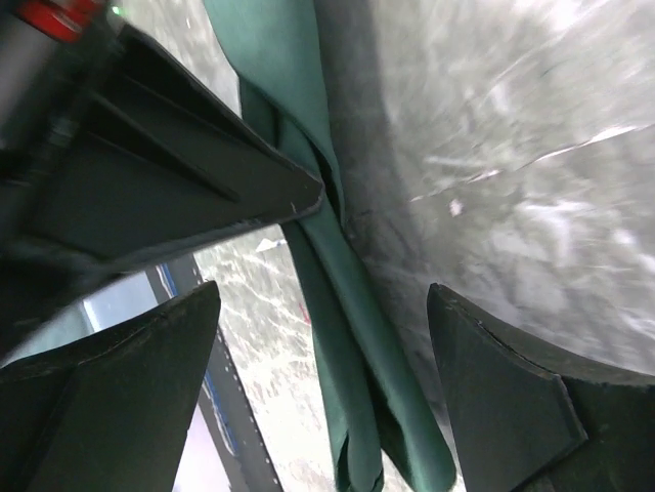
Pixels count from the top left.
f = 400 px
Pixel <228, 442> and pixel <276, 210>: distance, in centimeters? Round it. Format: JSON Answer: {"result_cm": 36}
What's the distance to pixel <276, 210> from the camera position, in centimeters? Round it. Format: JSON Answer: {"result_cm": 14}
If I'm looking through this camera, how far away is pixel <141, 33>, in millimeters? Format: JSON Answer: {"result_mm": 104}
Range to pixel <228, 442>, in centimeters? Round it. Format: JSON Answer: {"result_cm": 41}
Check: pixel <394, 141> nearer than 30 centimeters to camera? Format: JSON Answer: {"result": true}
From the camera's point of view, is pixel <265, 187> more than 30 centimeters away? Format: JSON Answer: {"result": false}
